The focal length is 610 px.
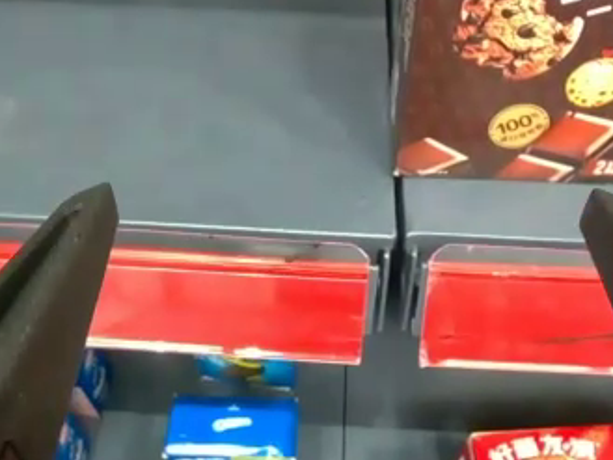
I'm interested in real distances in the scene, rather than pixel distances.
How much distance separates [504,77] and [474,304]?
0.254 ft

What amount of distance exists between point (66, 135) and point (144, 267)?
7.3 cm

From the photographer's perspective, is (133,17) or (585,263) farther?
(133,17)

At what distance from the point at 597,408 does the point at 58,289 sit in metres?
0.605

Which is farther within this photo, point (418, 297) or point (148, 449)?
point (148, 449)

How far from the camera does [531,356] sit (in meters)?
0.218

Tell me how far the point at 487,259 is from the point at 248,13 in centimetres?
17.4

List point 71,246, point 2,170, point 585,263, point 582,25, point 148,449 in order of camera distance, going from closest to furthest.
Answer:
point 71,246 < point 582,25 < point 585,263 < point 2,170 < point 148,449

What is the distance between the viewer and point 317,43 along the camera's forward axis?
0.926 ft

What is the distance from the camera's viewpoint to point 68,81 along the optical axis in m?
0.267

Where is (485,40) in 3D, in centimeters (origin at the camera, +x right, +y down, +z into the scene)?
(5.4, -5.8, 18.3)

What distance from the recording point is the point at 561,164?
0.719 feet

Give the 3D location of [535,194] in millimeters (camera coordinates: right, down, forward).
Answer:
(85, -13, 223)

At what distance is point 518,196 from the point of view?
223 millimetres

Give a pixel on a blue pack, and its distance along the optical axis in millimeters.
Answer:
[235, 447], 452 millimeters

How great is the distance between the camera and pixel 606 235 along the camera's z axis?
0.378 ft

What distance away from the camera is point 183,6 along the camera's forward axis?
0.992ft

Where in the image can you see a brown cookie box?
(565, 28)

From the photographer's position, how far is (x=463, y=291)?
0.685 feet
